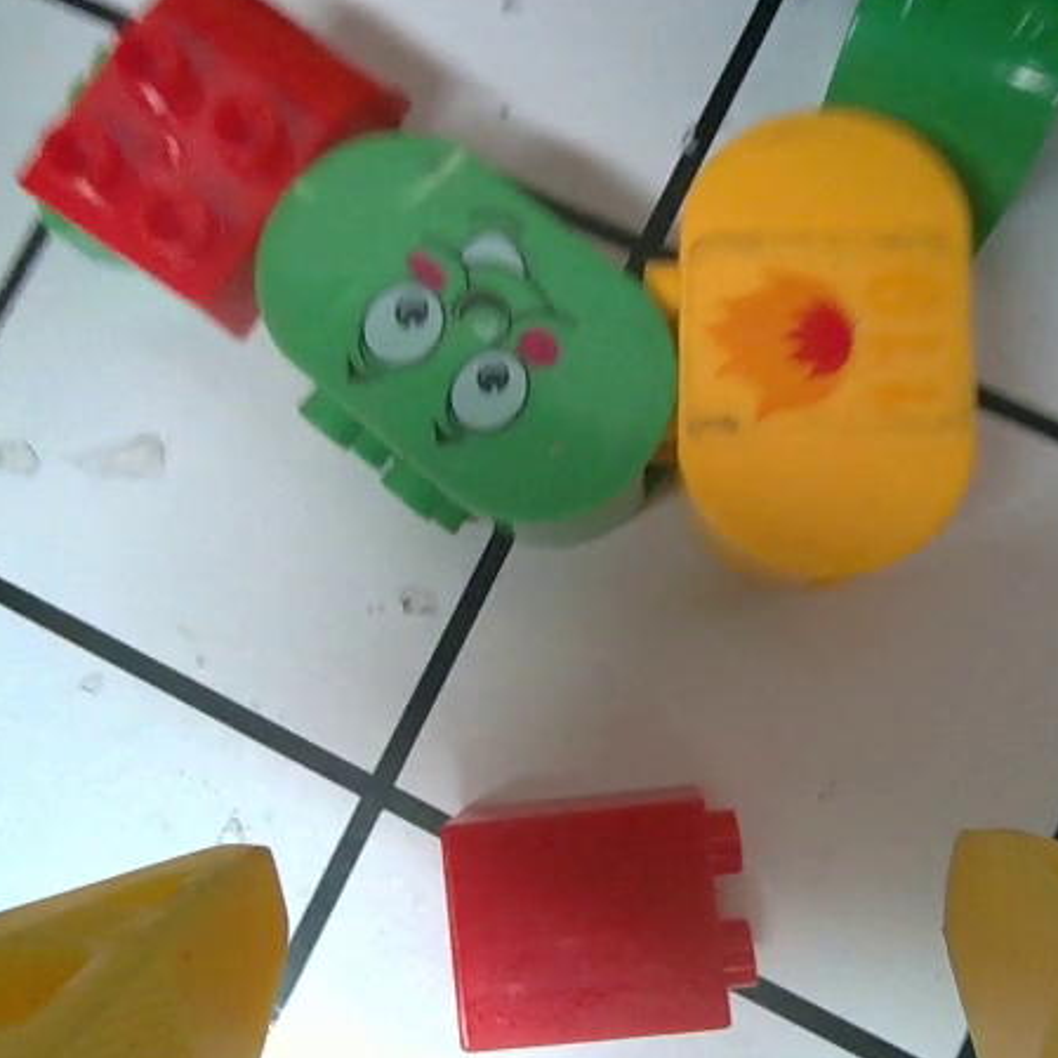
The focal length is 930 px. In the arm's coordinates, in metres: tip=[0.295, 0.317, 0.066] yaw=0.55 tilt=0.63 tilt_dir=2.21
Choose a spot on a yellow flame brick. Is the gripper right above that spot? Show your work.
Yellow flame brick: at (821, 349)
Spot straight below the gripper: (627, 831)
Error right in the image ≈ 0.028 m
Error up in the image ≈ 0.063 m
Image right, in the arm's axes = (cos(yaw), sin(yaw)) = (cos(0.55), sin(0.55)) = (0.853, 0.523)
Image up, in the arm's axes = (-sin(yaw), cos(yaw)) = (-0.523, 0.853)
Move = error right × image right + error up × image up = 0.028 × (0.853, 0.523) + 0.063 × (-0.523, 0.853) = (-0.009, 0.068) m
Target = tip + move = (0.295, 0.317) + (-0.009, 0.068) = (0.286, 0.385) m
Length of the move = √((-0.009)² + 0.068²) = 0.069 m
Lined up (within 0.02 m)? 0.069 ≥ 0.02, so no
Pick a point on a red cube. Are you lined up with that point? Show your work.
Red cube: at (587, 922)
Spot straight below the gripper: (627, 831)
Error right in the image ≈ -0.005 m
Error up in the image ≈ -0.012 m
Image right, in the arm's axes = (cos(yaw), sin(yaw)) = (cos(0.55), sin(0.55)) = (0.853, 0.523)
Image up, in the arm's axes = (-sin(yaw), cos(yaw)) = (-0.523, 0.853)
Move = error right × image right + error up × image up = -0.005 × (0.853, 0.523) + (-0.012) × (-0.523, 0.853) = (0.002, -0.013) m
Target = tip + move = (0.295, 0.317) + (0.002, -0.013) = (0.297, 0.304) m
Length of the move = √(0.002² + (-0.013)²) = 0.013 m
Lined up (within 0.02 m)? 0.013 < 0.02, so yes
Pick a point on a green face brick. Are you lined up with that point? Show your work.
Green face brick: at (472, 359)
Spot straight below the gripper: (627, 831)
Error right in the image ≈ -0.017 m
Error up in the image ≈ 0.063 m
Image right, in the arm's axes = (cos(yaw), sin(yaw)) = (cos(0.55), sin(0.55)) = (0.853, 0.523)
Image up, in the arm's axes = (-sin(yaw), cos(yaw)) = (-0.523, 0.853)
Move = error right × image right + error up × image up = -0.017 × (0.853, 0.523) + 0.063 × (-0.523, 0.853) = (-0.047, 0.045) m
Target = tip + move = (0.295, 0.317) + (-0.047, 0.045) = (0.248, 0.362) m
Length of the move = √((-0.047)² + 0.045²) = 0.065 m
Lined up (within 0.02 m)? 0.065 ≥ 0.02, so no
